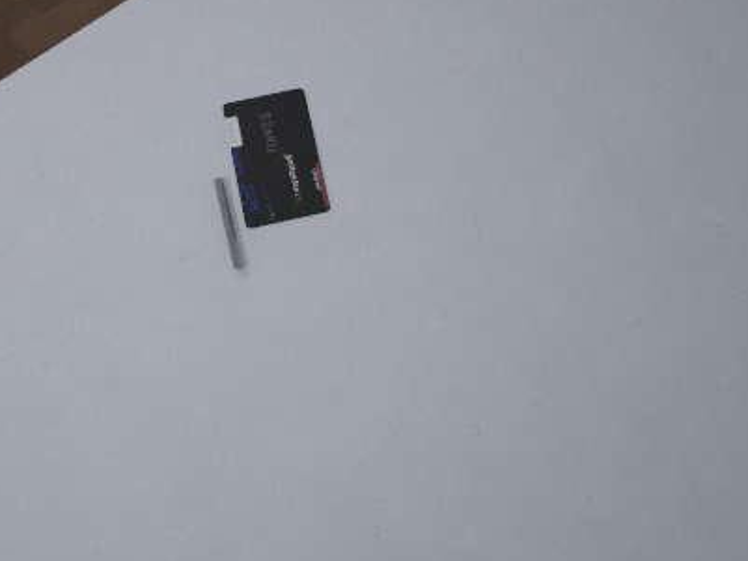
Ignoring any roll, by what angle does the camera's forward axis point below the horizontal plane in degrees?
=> 81 degrees
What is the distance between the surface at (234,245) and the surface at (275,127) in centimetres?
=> 8.2 centimetres
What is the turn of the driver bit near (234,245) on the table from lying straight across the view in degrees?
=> 75 degrees
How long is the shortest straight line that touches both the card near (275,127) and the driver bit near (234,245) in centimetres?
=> 0.7 centimetres
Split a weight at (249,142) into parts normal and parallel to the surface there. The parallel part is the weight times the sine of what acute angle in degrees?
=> 0 degrees
